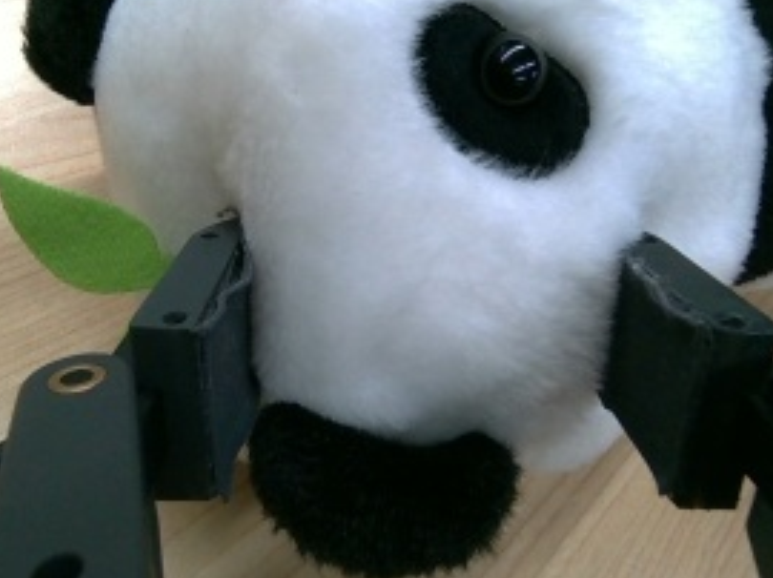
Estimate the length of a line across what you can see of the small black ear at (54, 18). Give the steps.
True size ≈ 1.6 cm
Endpoints: (28, 11), (102, 31)
Size in pixels = √((102 − 28)² + (31 − 11)²) = 77 px
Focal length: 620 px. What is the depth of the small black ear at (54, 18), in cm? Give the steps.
Distance from the camera = focal length × true size / size in pixels = 620 × 1.6 / 77 = 12.9 cm
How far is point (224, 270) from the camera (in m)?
0.085
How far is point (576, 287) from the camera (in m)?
0.087
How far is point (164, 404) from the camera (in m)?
0.072
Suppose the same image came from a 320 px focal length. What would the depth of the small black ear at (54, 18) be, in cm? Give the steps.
Distance from the camera = focal length × true size / size in pixels = 320 × 1.6 / 77 = 6.6 cm
